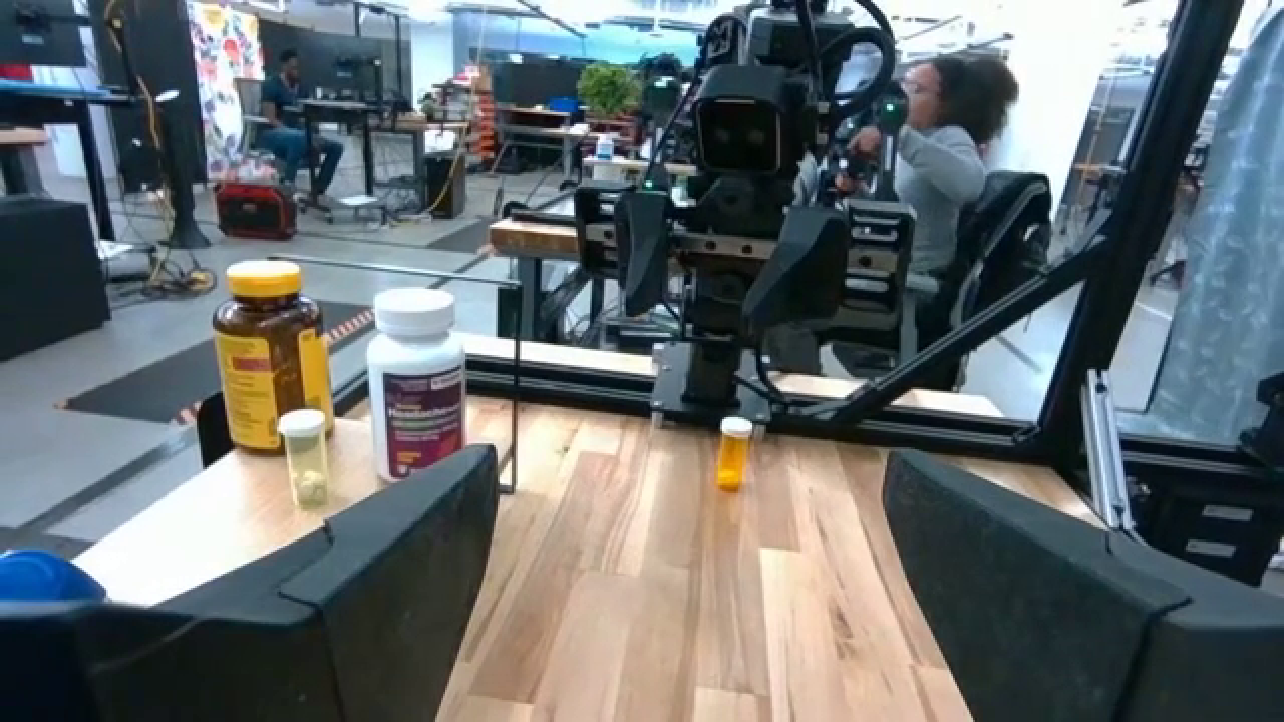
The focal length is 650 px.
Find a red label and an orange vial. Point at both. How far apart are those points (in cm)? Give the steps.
Red label: at (422, 398), depth ≈ 42.8 cm
Orange vial: at (737, 428), depth ≈ 55.9 cm
Offset across the image ≈ 22.8 cm
Depth offset = 55.9 − 42.8 = 13.1 cm
Distance = √(offset across the image² + depth offset²) = √(22.8² + 13.1²) = 26.3 cm
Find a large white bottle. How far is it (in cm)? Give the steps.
Pixel: (416, 349)
Edge pixels: (370, 385), (464, 382)
Span in pixels = √((464 − 370)² + (385 − 382)²) = 94 px
Real span ≈ 6.0 cm
Distance from the camera = focal length × real span / span in pixels = 650 × 6.0 / 94 = 41.5 cm
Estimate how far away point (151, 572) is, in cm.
36.2
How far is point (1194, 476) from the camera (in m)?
0.63
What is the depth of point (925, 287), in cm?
185.7
